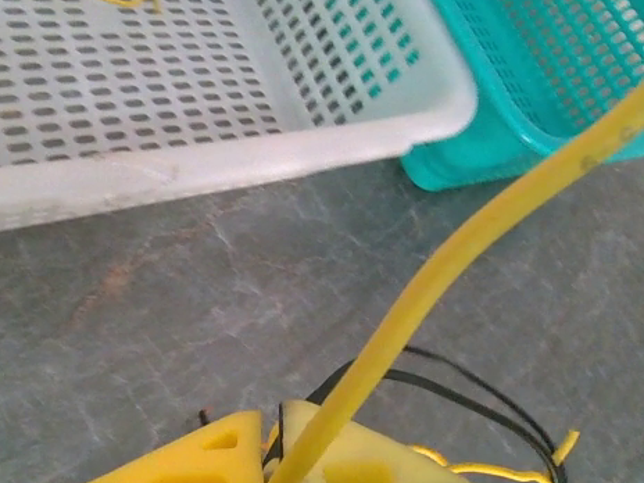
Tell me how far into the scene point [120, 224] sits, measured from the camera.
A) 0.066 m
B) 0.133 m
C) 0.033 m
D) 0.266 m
D
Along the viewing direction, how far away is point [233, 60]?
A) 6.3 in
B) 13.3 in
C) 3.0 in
B
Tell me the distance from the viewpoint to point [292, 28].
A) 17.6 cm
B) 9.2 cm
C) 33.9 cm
C
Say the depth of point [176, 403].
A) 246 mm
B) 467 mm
A
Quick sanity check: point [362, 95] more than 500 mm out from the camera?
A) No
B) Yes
A
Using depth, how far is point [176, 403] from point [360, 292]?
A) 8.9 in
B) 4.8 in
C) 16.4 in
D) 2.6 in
B
